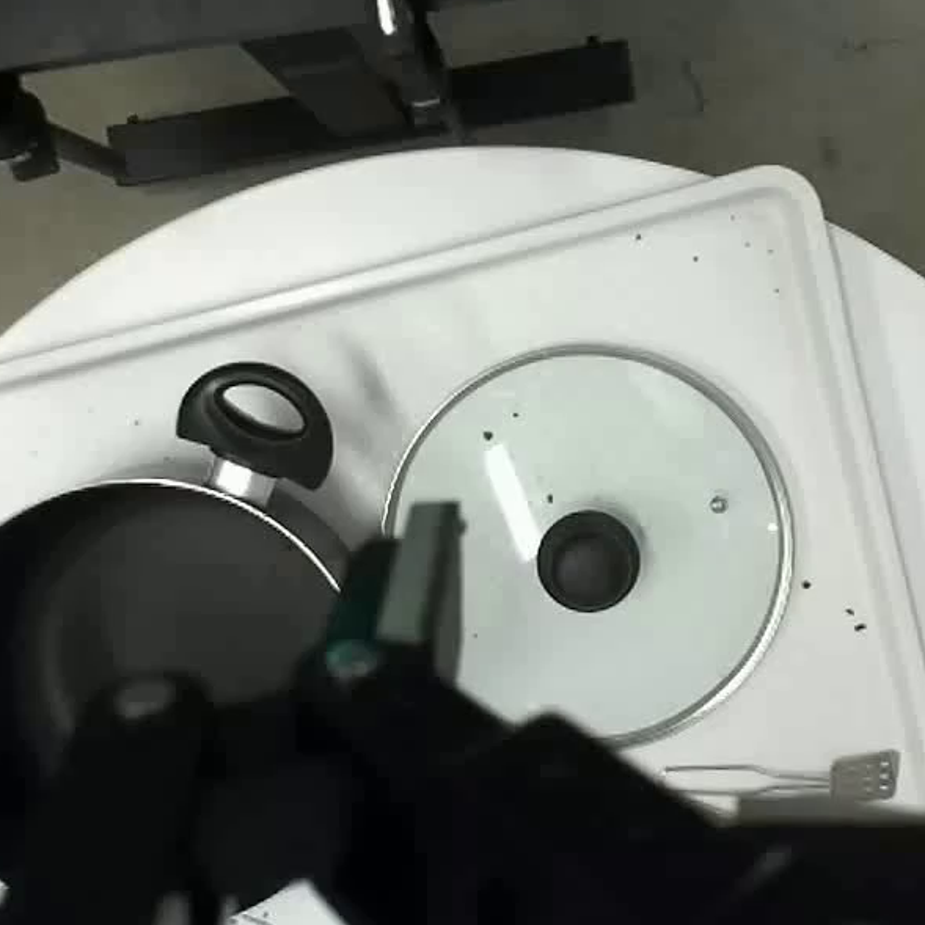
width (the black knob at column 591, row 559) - 2.3 in
